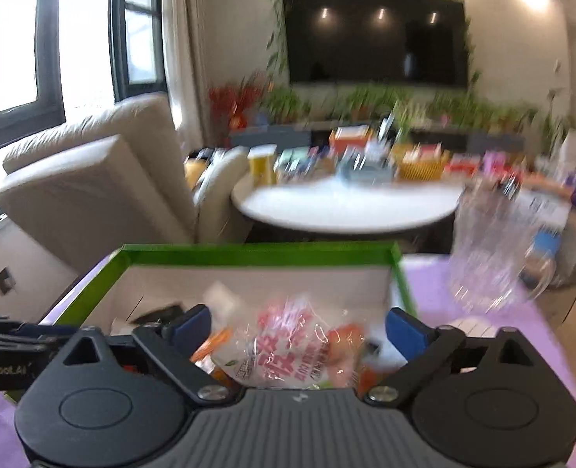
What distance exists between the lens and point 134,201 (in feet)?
1.70

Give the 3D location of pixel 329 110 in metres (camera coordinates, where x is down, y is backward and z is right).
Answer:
(-1.056, -2.302, 0.347)

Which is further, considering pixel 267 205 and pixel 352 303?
pixel 267 205

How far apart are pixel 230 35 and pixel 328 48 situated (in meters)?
0.85

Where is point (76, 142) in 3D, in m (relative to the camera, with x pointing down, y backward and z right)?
(-0.206, -0.497, -0.474)

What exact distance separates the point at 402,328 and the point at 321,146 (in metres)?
2.29

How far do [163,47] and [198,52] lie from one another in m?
0.32

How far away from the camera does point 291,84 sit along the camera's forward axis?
2224 mm

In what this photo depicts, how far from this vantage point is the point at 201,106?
7.261ft

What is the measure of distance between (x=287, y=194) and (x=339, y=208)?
18.6cm

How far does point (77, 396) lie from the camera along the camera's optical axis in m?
0.04

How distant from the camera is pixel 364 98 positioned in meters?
2.13

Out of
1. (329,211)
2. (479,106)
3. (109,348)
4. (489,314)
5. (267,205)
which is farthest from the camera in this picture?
(479,106)

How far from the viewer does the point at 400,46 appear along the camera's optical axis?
1.91m

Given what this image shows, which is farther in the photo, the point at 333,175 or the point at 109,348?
the point at 333,175

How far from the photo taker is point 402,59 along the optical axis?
1969 mm

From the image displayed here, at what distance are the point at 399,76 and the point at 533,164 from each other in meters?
1.59

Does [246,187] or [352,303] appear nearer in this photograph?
[352,303]

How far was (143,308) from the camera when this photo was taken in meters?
0.29

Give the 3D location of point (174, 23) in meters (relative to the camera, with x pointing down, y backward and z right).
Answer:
(-1.643, -1.698, -0.901)

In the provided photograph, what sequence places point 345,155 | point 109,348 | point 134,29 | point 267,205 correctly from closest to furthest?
point 109,348 < point 267,205 < point 345,155 < point 134,29

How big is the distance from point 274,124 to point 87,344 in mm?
2452

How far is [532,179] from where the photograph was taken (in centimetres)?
48.5
